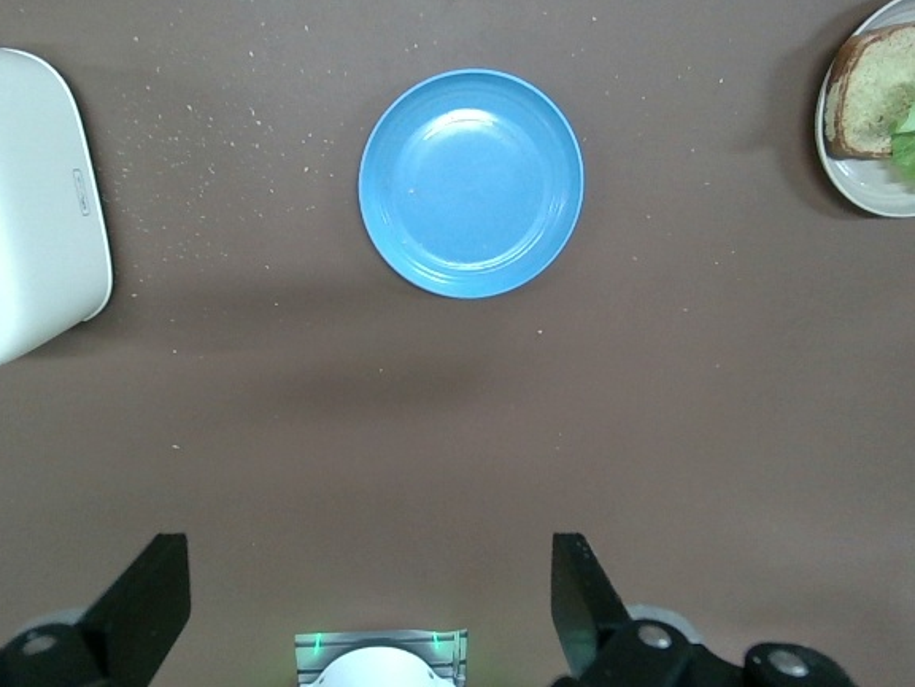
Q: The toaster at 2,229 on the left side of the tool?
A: Yep
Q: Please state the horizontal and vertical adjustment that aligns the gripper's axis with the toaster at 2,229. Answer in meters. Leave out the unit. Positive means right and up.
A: (-0.256, +0.095)
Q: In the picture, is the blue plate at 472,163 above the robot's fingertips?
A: Yep
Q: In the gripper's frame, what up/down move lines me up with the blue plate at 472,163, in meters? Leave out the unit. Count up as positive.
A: +0.161
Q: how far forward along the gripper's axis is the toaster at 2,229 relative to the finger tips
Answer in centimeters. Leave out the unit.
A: 24.1
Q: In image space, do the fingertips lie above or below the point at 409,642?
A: Above
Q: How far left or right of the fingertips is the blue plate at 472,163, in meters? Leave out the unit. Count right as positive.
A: +0.064
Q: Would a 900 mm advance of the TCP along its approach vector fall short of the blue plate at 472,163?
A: Nope
